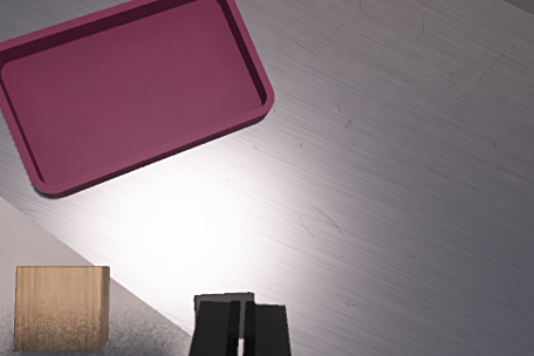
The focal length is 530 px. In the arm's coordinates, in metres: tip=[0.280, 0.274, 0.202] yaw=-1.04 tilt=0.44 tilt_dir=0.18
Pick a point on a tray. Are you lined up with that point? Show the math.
Tray: pixel (129, 86)
Where the gripper would land: (182, 292)
Gap right in the image: about -0.049 m
Gap up in the image: about 0.147 m
Image right, in the arm's axes = (cos(yaw), sin(yaw)) = (cos(-1.04), sin(-1.04)) = (0.506, -0.862)
Image up, in the arm's axes = (-sin(yaw), cos(yaw)) = (0.862, 0.506)
Move = gap right * image right + gap up * image up = -0.049 * (0.506, -0.862) + 0.147 * (0.862, 0.506) = (0.102, 0.117) m
Goal = tip + move = (0.280, 0.274) + (0.102, 0.117) = (0.382, 0.391) m
Distance to move = sqrt(0.102^2 + 0.117^2) = 0.155 m
Lined up (within 0.02 m)? 0.155 >= 0.02, so no
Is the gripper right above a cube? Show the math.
Cube: pixel (61, 308)
Where the gripper would land: (182, 292)
Gap right in the image: about -0.074 m
Gap up in the image: about -0.011 m
Image right, in the arm's axes = (cos(yaw), sin(yaw)) = (cos(-1.04), sin(-1.04)) = (0.506, -0.862)
Image up, in the arm's axes = (-sin(yaw), cos(yaw)) = (0.862, 0.506)
Move = gap right * image right + gap up * image up = -0.074 * (0.506, -0.862) + (-0.011) * (0.862, 0.506) = (-0.047, 0.058) m
Goal = tip + move = (0.280, 0.274) + (-0.047, 0.058) = (0.233, 0.332) m
Distance to move = sqrt((-0.047)^2 + 0.058^2) = 0.075 m
Lined up (within 0.02 m)? 0.075 >= 0.02, so no
